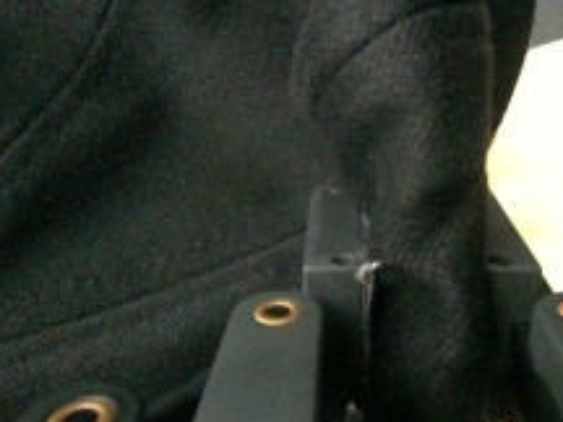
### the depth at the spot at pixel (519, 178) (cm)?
Close to 39.9cm.

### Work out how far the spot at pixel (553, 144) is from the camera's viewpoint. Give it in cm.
Its depth is about 40.0cm.

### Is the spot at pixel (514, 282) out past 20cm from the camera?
No.

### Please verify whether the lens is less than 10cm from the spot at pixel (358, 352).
Yes.

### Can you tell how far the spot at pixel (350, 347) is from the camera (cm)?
Maybe 8.0cm.

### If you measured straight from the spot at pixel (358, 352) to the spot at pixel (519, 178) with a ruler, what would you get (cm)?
Looks like 36.2cm.

